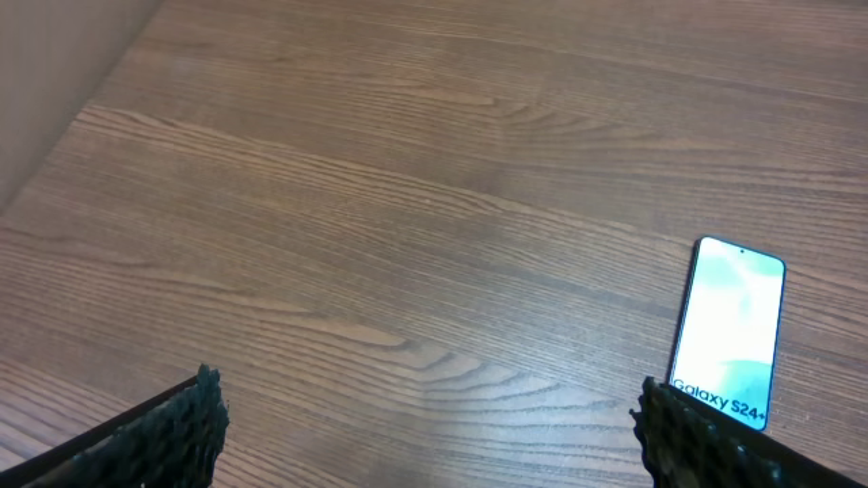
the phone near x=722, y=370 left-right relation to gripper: right
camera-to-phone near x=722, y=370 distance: 0.358 m
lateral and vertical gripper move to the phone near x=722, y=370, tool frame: 0.235 m to the right / 0.178 m down
